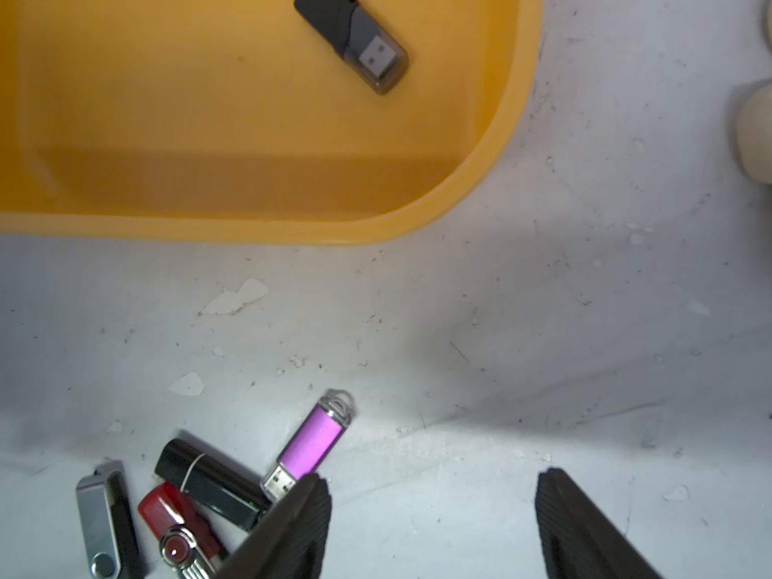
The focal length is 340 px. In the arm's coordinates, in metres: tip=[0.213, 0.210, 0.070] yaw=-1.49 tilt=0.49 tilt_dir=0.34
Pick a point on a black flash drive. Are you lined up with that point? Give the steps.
Black flash drive: at (352, 43)
Going straight down, the gripper lands at: (448, 419)
Offset right in the picture ≈ -0.040 m
Offset up in the picture ≈ 0.150 m
Picture right, in the arm's axes = (cos(yaw), sin(yaw)) = (cos(-1.49), sin(-1.49)) = (0.081, -0.997)
Picture up, in the arm's axes = (-sin(yaw), cos(yaw)) = (0.997, 0.081)
Move = offset right · picture right + offset up · picture up = -0.040 · (0.081, -0.997) + 0.150 · (0.997, 0.081) = (0.146, 0.052) m
Target = tip + move = (0.213, 0.210) + (0.146, 0.052) = (0.359, 0.262) m
Length of the move = √(0.146² + 0.052²) = 0.155 m
Lined up (within 0.02 m)? 0.155 ≥ 0.02, so no
